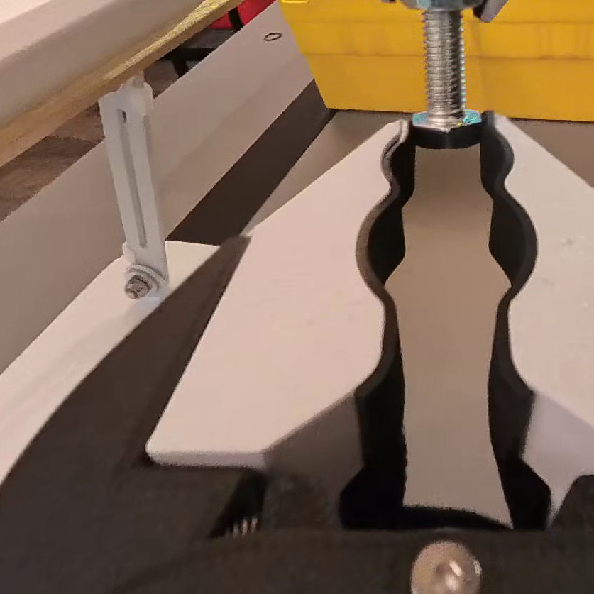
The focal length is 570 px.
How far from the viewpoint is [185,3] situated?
20.2 cm

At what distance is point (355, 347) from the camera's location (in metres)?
0.078

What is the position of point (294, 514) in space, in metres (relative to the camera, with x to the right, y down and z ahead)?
(0.001, 0.021, 0.064)

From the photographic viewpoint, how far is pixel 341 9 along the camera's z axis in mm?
358

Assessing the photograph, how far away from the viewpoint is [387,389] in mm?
77

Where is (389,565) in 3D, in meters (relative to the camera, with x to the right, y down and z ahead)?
(0.009, 0.023, 0.055)

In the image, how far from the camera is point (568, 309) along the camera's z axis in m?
0.075

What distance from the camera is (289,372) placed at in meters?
0.078

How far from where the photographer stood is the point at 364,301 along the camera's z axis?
0.276 feet

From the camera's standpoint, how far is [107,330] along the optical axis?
343mm

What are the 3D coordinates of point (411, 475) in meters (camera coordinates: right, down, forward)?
(0.048, 0.068, 0.237)

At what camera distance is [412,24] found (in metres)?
0.342
